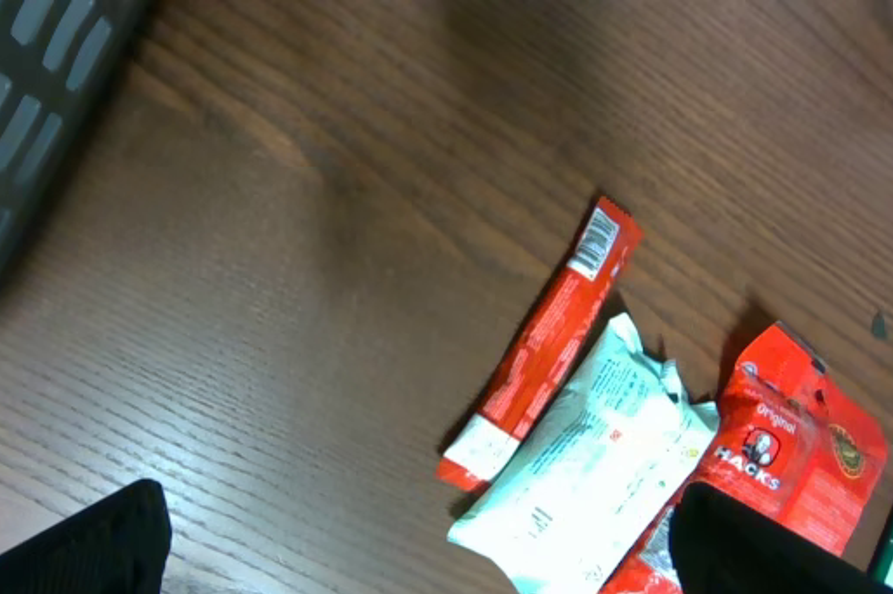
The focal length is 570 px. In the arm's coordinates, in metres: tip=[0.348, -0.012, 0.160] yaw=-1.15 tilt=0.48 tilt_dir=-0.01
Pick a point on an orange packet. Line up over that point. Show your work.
Orange packet: at (796, 457)
Where the gripper would land: (334, 379)
Error right in the image ≈ 0.219 m
Error up in the image ≈ -0.037 m
Image right, in the arm's axes = (cos(yaw), sin(yaw)) = (cos(-1.15), sin(-1.15)) = (0.408, -0.913)
Image up, in the arm's axes = (-sin(yaw), cos(yaw)) = (0.913, 0.408)
Move = error right × image right + error up × image up = 0.219 × (0.408, -0.913) + (-0.037) × (0.913, 0.408) = (0.056, -0.215) m
New position = tip + move = (0.348, -0.012) + (0.056, -0.215) = (0.404, -0.227) m
Distance to move = √(0.056² + (-0.215)²) = 0.222 m
Already lined up (within 0.02 m)? 0.222 ≥ 0.02, so no
